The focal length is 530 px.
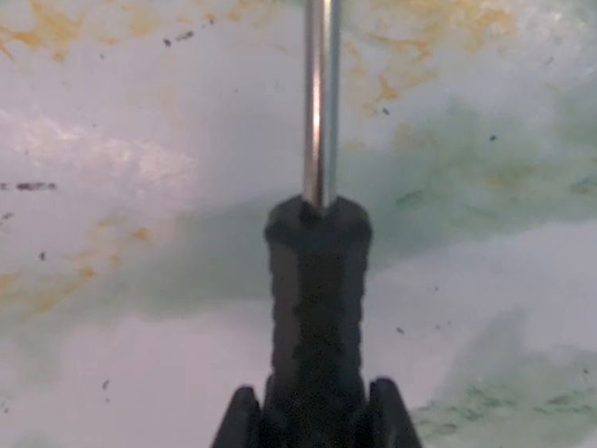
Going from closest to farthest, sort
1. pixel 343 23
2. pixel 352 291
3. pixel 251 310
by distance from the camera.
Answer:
pixel 352 291, pixel 343 23, pixel 251 310

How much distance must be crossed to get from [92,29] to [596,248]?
0.118m

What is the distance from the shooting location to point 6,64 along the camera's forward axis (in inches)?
4.11

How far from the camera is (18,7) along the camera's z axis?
100mm

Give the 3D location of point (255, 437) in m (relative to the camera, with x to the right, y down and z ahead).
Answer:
(-0.007, 0.030, 0.091)

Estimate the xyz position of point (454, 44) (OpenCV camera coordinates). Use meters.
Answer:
(0.032, -0.034, 0.104)

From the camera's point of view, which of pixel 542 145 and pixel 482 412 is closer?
pixel 542 145

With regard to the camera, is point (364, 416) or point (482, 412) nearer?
point (364, 416)

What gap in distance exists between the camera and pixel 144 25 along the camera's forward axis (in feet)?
0.332

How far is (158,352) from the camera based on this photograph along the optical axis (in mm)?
135

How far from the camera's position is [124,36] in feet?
0.336

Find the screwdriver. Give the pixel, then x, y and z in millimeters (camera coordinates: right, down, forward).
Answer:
[315, 299], at (2, 9, 78)

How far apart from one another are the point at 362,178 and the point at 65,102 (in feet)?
0.213

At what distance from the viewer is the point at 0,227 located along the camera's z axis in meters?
0.121

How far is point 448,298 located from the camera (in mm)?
129

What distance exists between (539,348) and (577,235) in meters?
0.028

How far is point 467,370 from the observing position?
0.138 metres

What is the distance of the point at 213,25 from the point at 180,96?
1.6cm
